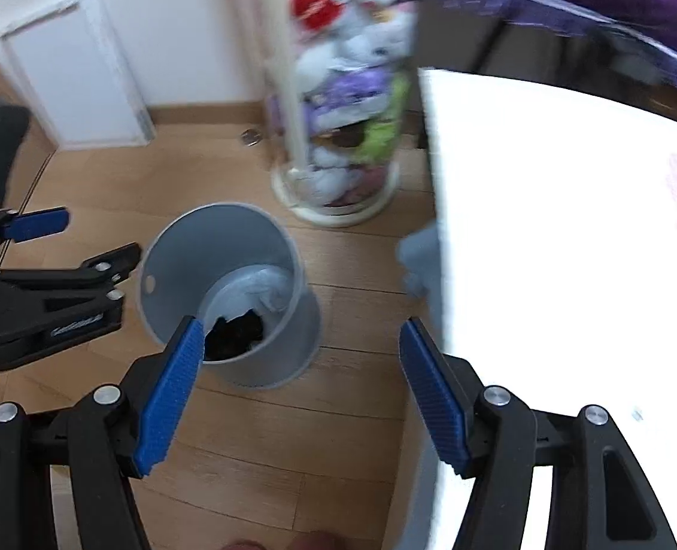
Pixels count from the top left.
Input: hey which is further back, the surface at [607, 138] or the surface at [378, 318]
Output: The surface at [378, 318].
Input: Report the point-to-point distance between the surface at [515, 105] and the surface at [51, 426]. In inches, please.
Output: About 13.5 inches.
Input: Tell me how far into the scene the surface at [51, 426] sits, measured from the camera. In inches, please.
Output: About 2.5 inches.
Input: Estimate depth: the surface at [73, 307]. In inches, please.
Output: About 5.0 inches.
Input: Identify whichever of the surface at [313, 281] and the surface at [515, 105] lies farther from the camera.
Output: The surface at [313, 281].
